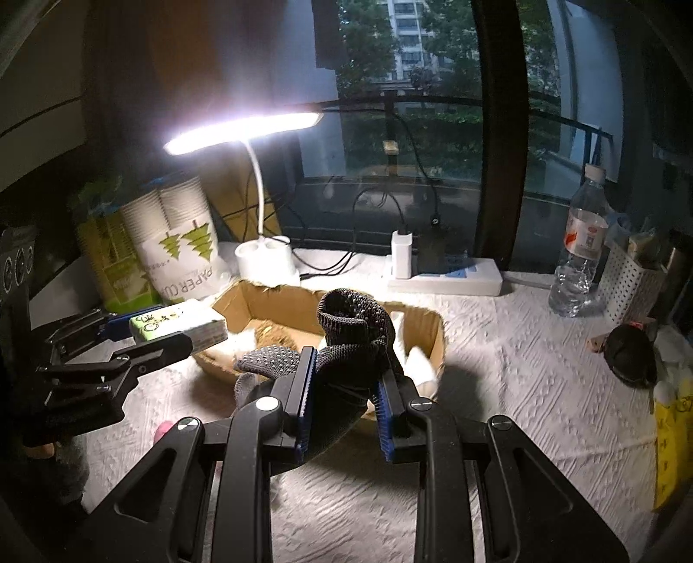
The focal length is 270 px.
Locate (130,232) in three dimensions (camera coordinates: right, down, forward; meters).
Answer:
(-0.336, -0.080, 0.320)

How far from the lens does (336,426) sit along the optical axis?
10.4cm

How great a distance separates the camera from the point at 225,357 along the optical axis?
28.0 cm

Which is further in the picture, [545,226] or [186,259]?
[545,226]

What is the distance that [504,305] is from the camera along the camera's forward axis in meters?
0.346

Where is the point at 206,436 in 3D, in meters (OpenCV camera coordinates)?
(-0.041, 0.046, 0.063)

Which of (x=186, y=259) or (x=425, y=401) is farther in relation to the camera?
(x=186, y=259)

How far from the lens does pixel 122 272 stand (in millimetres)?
353

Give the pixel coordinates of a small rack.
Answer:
[633,286]

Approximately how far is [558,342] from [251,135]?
0.453 metres

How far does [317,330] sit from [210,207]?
0.368 meters

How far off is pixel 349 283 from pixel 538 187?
42.3 cm

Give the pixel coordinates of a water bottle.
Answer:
(581, 247)

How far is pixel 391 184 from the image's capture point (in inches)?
19.16

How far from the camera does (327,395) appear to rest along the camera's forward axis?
0.350 feet

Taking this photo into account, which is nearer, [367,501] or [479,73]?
[367,501]

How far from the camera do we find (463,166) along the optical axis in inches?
16.99

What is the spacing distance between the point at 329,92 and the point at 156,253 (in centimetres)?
42.4

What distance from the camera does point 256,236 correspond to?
0.558 m

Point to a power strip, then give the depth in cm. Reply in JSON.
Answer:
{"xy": [446, 277], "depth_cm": 37.6}

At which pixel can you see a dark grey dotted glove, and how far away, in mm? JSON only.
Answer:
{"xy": [353, 342], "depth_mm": 108}
